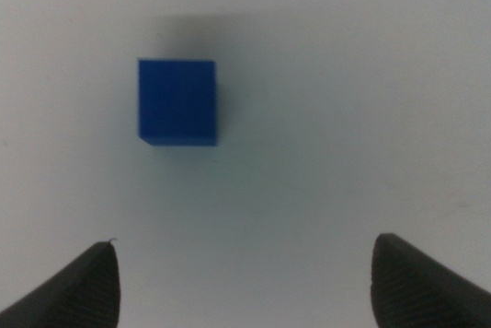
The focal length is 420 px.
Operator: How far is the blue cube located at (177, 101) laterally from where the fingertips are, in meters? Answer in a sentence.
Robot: The side-to-side move that centers the gripper on the blue cube located at (177, 101) is 0.037 m left.
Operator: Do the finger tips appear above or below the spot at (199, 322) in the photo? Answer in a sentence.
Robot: The finger tips appear above the spot at (199, 322) in the photo.
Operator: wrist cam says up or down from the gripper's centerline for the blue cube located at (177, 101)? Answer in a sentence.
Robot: As shown by the wrist cam, the gripper reaches the blue cube located at (177, 101) in aim by moving up.
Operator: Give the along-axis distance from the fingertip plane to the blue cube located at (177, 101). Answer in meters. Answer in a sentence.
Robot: The forward distance from the fingertips along the tool axis to the blue cube located at (177, 101) is 0.157 m.
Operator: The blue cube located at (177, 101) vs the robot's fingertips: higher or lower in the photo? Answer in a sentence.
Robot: In the photo, the blue cube located at (177, 101) appears higher than the robot's fingertips.
